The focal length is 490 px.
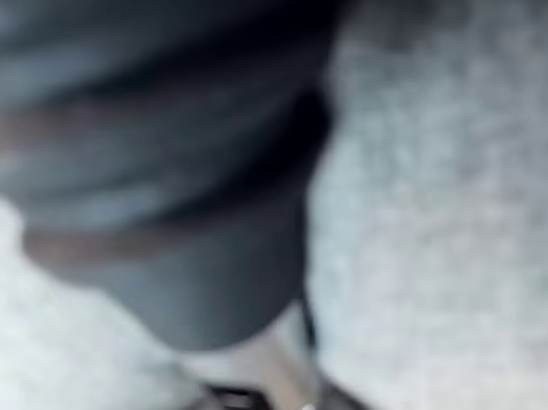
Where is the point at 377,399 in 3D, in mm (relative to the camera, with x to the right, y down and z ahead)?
(16, 30, 71)

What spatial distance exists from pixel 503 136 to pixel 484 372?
1.15 inches

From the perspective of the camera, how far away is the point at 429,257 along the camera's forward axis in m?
0.060

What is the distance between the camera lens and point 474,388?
0.059 meters

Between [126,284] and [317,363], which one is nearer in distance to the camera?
[126,284]

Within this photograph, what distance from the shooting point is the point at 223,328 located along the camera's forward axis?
6.4cm

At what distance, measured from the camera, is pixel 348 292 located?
67 mm

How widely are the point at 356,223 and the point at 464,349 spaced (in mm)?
22

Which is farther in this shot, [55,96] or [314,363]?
[314,363]

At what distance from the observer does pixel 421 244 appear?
6.0 centimetres

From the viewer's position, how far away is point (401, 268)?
0.062m

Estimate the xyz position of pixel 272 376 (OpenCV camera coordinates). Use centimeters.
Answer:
(0.0, 2.8, 7.7)

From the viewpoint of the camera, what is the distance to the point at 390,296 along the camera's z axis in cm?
6.3

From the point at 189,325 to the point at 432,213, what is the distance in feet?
0.112

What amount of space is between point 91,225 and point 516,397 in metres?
0.055

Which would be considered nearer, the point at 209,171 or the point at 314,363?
the point at 209,171

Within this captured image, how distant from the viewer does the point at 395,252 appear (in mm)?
62

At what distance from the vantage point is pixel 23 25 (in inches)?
1.81

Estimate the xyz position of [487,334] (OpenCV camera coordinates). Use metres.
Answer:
(0.027, 0.016, 0.057)

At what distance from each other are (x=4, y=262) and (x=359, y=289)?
0.052 metres

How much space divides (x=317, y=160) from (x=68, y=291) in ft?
0.141
